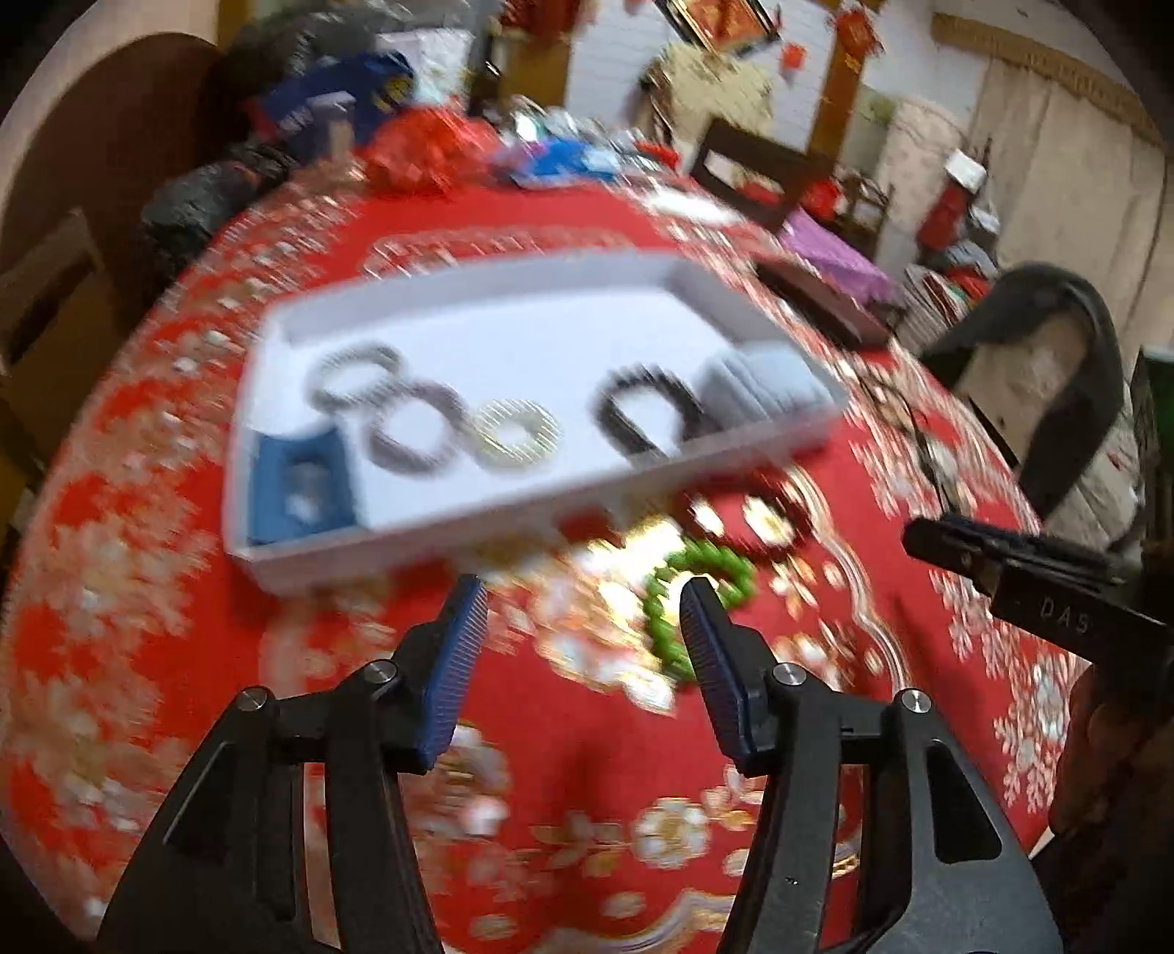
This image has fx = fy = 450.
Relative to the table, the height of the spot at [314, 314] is 2.1 centimetres.
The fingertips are 4.8 centimetres off the table.
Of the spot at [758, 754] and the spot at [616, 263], the spot at [758, 754] is higher.
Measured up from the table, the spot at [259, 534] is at 3.3 centimetres.
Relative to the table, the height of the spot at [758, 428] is 3.2 centimetres.
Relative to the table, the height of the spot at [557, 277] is 1.6 centimetres.
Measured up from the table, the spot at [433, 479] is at 0.0 centimetres.
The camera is 17.0 centimetres above the table.
